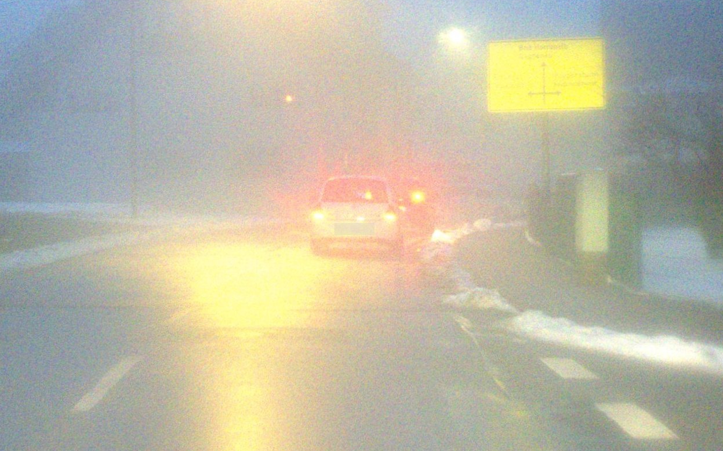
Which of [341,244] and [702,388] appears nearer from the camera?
[702,388]

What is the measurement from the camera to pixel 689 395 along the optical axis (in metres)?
12.7

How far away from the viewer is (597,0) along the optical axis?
152 ft

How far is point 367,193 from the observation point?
34.5 metres

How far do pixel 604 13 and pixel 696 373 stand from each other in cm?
3331

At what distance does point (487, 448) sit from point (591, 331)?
101 feet

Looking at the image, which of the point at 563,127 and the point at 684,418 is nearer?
the point at 684,418

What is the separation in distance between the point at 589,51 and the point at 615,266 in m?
23.0

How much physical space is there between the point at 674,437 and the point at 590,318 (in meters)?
6.15

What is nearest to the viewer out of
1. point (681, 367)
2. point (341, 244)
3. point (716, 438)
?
point (716, 438)

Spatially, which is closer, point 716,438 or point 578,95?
point 716,438

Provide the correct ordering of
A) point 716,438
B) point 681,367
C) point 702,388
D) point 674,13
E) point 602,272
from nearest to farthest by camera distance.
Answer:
point 716,438 → point 702,388 → point 681,367 → point 602,272 → point 674,13

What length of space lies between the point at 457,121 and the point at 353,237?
1310cm

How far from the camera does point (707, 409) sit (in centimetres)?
1186

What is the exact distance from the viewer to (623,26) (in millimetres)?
46231

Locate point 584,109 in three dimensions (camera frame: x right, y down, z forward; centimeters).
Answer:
(523, -271, 4658)

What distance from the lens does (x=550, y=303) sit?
58.5 ft

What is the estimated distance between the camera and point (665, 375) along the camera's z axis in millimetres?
13679

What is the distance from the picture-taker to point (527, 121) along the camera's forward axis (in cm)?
4693

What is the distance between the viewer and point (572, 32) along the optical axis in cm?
4663

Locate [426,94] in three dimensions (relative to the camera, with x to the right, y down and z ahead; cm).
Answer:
(155, -309, 4714)

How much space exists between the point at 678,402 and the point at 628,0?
35.2 metres

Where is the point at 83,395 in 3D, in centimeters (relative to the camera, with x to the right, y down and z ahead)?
(-170, 103, 1215)
